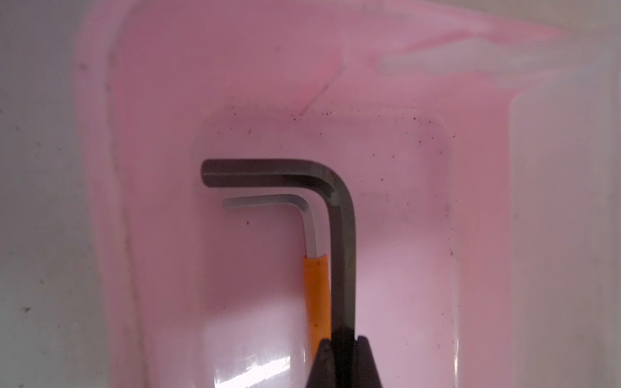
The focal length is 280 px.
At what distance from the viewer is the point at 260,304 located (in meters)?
0.129

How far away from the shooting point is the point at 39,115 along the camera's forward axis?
0.108 meters

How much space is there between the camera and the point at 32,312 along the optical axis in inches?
4.31

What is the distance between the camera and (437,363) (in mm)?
159

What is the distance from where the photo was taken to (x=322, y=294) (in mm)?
129

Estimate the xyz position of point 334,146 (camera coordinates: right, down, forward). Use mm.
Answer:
(12, -21, 135)

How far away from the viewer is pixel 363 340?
88 mm

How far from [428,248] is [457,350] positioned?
0.212 feet

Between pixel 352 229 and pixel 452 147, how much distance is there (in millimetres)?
101

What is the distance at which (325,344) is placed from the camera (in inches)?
3.46

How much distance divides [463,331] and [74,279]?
0.636 feet

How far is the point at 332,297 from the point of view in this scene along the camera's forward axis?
0.093m

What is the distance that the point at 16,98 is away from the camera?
10.6 cm

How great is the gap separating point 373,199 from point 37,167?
133mm

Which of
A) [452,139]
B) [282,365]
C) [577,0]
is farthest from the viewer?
[577,0]

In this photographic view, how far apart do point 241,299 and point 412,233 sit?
0.092 m

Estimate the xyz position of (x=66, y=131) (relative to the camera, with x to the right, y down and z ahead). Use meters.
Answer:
(-0.087, -0.021, 0.110)

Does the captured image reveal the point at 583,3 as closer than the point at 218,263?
No

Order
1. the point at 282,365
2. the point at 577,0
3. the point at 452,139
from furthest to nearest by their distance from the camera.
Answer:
the point at 577,0, the point at 452,139, the point at 282,365

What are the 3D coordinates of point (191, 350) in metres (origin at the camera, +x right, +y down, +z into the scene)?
(-0.050, 0.062, 0.123)

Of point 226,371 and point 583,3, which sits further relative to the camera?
point 583,3

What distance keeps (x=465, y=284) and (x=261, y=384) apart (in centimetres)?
12.5
